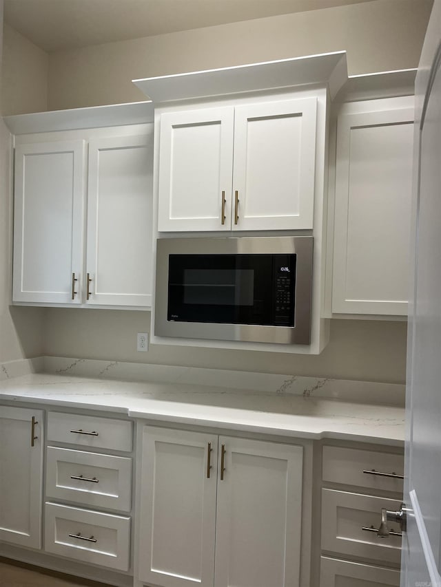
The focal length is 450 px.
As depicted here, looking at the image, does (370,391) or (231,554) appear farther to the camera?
(370,391)

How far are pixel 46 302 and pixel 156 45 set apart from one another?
1623mm

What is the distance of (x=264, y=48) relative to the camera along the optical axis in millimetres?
2453

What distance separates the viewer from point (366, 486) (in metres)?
1.73

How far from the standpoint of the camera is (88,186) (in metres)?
2.45

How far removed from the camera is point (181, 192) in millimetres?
2096

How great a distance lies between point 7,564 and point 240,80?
8.59 ft

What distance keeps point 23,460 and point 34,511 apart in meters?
0.25

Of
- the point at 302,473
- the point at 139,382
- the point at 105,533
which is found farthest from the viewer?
the point at 139,382

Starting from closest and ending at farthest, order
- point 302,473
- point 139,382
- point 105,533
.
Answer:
point 302,473
point 105,533
point 139,382

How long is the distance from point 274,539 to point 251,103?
6.03ft

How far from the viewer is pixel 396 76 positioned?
6.19 feet

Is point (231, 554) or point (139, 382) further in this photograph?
point (139, 382)

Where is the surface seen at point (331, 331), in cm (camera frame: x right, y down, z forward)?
(57, 20, 234)

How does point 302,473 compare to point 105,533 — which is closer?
point 302,473

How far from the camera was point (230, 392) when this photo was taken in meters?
2.37

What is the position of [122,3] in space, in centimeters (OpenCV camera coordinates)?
(-51, -151, 236)

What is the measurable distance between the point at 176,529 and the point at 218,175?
1559 mm

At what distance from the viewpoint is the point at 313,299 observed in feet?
6.31

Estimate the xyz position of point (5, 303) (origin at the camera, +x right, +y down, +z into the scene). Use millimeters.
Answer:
(-1234, 55, 2592)

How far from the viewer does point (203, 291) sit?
208cm

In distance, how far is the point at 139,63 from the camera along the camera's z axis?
269 cm

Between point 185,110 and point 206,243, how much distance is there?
636 millimetres
